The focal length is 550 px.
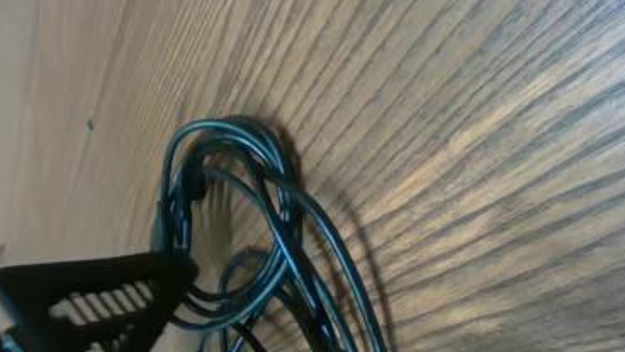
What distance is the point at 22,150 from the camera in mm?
707

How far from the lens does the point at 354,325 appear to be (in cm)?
21.4

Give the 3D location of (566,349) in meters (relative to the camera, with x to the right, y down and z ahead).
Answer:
(0.069, 0.047, 0.143)

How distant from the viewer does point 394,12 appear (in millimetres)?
180

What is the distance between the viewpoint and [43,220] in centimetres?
66.4

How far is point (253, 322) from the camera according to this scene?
0.901 feet

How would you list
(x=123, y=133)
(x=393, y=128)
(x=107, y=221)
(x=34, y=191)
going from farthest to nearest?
1. (x=34, y=191)
2. (x=107, y=221)
3. (x=123, y=133)
4. (x=393, y=128)

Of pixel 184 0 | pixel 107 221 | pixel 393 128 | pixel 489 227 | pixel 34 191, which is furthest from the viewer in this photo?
pixel 34 191

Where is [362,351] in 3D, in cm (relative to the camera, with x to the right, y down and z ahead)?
(2.0, 6.9, 21.1)

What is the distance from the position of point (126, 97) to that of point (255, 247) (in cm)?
17.7

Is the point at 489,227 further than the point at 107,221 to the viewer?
No

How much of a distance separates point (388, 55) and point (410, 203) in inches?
1.94

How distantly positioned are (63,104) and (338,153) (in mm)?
395

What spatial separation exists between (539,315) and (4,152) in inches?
29.77

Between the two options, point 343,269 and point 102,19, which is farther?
point 102,19

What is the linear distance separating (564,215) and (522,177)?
0.015 metres

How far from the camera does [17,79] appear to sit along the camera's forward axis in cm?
63.1

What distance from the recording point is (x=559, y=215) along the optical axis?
14.1cm

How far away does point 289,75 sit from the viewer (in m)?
0.230

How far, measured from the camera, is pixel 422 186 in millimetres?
179

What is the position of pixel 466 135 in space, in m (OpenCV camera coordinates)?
(0.046, -0.012, 0.162)

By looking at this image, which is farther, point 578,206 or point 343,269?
point 343,269

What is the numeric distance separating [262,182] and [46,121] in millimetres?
436
